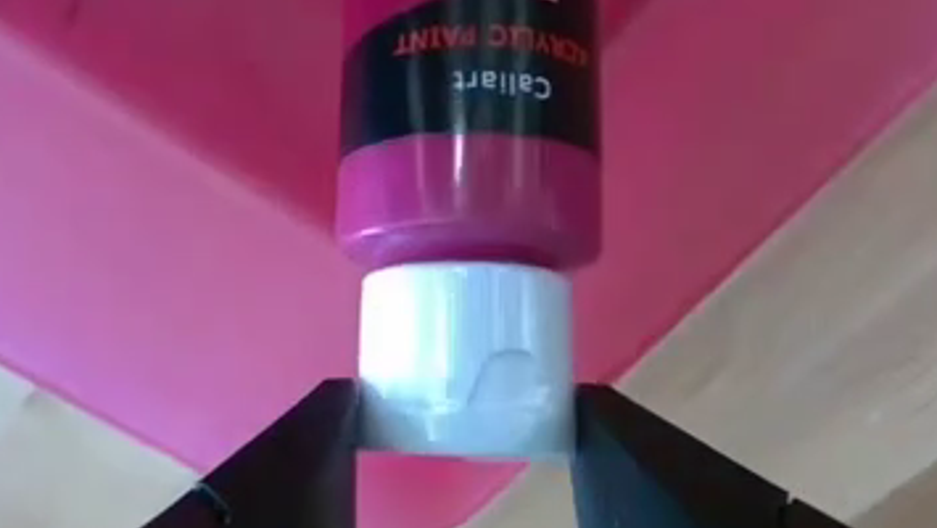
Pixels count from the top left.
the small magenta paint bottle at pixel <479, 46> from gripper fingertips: 1.9 in
